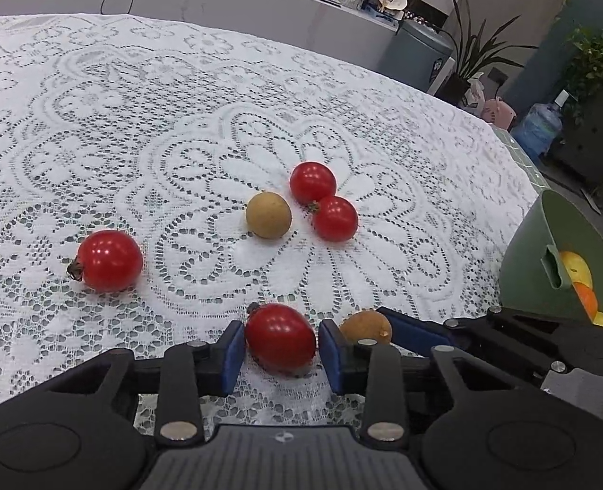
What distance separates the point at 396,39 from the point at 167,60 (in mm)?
1353

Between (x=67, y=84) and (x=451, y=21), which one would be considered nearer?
(x=67, y=84)

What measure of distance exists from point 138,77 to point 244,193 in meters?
0.165

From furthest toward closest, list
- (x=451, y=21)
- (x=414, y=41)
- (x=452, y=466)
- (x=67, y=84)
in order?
(x=451, y=21) > (x=414, y=41) > (x=67, y=84) > (x=452, y=466)

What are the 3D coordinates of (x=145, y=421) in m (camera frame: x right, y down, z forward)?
(-0.063, 0.073, 0.121)

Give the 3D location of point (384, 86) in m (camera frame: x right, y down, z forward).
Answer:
(0.121, -0.225, 0.459)

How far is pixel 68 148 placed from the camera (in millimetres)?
192

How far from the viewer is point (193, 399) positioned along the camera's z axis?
0.073 m

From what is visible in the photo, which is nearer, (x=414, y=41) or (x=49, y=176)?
(x=49, y=176)

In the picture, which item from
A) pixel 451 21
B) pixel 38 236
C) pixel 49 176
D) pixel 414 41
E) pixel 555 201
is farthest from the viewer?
pixel 451 21

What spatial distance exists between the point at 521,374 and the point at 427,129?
364 millimetres

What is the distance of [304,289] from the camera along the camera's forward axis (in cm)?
19.9

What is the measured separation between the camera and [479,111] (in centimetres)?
182.0

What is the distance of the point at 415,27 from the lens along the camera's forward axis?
3.990ft

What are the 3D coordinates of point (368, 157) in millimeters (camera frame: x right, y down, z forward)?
(62, -80, 313)

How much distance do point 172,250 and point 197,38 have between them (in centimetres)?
30.6

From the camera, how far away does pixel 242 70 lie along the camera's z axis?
0.335 meters

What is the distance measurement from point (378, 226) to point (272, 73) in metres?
0.217

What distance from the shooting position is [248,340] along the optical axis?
152 millimetres

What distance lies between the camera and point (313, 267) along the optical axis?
0.211 m

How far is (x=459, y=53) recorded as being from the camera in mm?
1604

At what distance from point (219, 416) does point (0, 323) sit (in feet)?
0.373

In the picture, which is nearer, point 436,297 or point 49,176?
point 49,176
